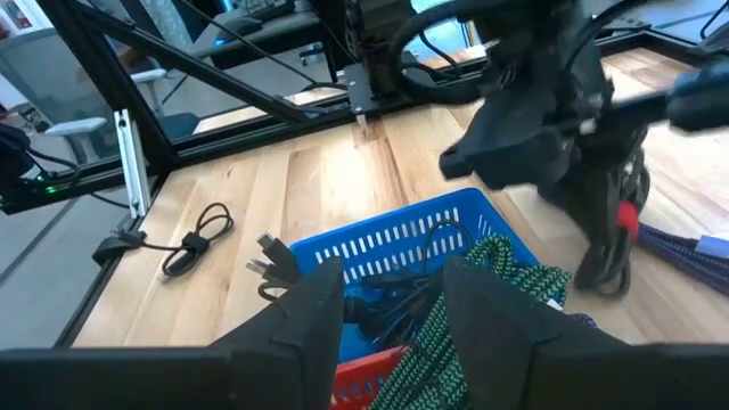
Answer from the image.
How far is it from the surface at 23,65 over to the surface at 694,223 (meters)? Roughly is fine. 2.28 m
I'd like to know how much farther the surface at 340,254 is than the surface at 572,95 from where the camera is. (in meters) Roughly is fine. 0.11 m
Report the depth value at the surface at 300,247. (in meters) Roughly is fine. 0.28 m
What's the distance to the surface at 284,352 from the camera position (meters)? Roughly is fine. 0.05 m
Which is further off, the surface at 357,197 or the surface at 694,223? the surface at 357,197
Camera distance of the surface at 23,65 (meters)? Roughly is fine. 1.61 m
